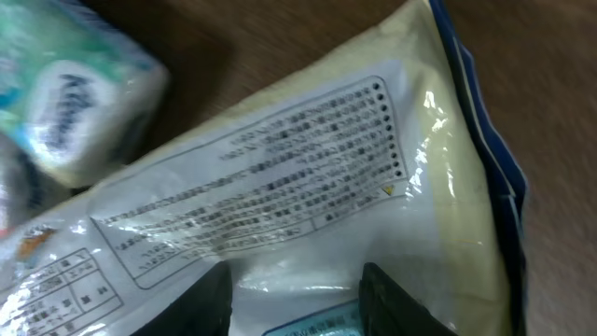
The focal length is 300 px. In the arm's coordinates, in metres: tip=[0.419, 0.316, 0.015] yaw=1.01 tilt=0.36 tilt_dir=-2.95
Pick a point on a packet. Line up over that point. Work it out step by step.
Packet: at (84, 82)
Going straight down, the gripper lands at: (299, 268)
Offset right in the image ≈ -0.069 m
Offset up in the image ≈ 0.061 m
Image right, in the arm's axes = (cos(yaw), sin(yaw)) = (cos(1.01), sin(1.01)) = (0.532, 0.847)
Image up, in the arm's axes = (-sin(yaw), cos(yaw)) = (-0.847, 0.532)
Move = offset right · image right + offset up · image up = -0.069 · (0.532, 0.847) + 0.061 · (-0.847, 0.532) = (-0.088, -0.026) m
Target = tip + move = (0.419, 0.316) + (-0.088, -0.026) = (0.331, 0.290) m
Distance to move = √((-0.088)² + (-0.026)²) = 0.092 m
Already lined up (within 0.02 m)? 0.092 ≥ 0.02, so no
